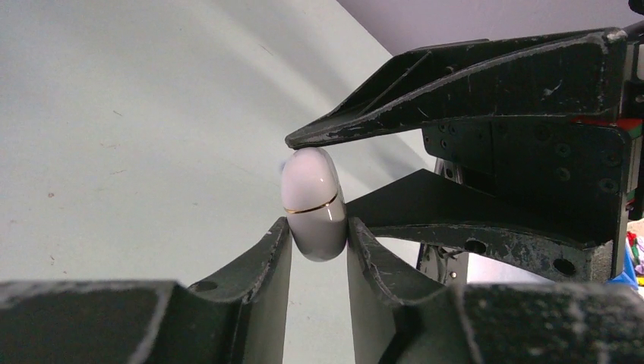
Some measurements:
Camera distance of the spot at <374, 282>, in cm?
Approximately 7.7 cm.

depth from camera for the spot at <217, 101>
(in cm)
Estimated at 42.2 cm.

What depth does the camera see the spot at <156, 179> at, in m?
About 0.348 m from the camera.

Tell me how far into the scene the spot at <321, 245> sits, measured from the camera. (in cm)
Close to 12.6 cm.

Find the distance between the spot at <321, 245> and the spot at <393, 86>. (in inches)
Estimated: 3.2 in.

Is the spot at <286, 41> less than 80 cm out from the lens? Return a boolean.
True

